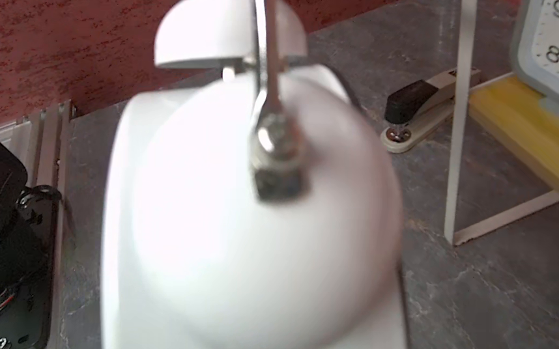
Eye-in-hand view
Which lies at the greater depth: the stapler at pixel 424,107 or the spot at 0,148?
The more distant is the stapler at pixel 424,107.
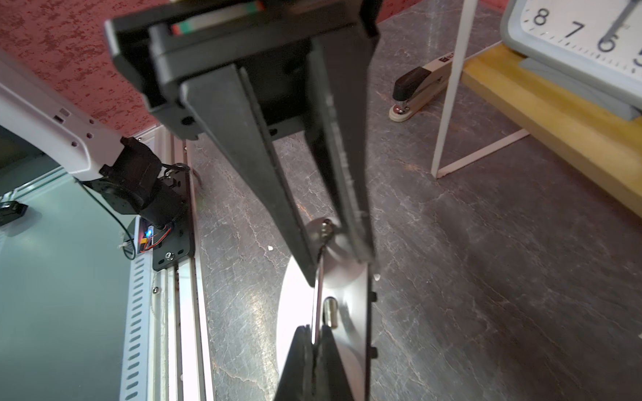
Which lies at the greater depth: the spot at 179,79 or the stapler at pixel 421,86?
The more distant is the stapler at pixel 421,86.
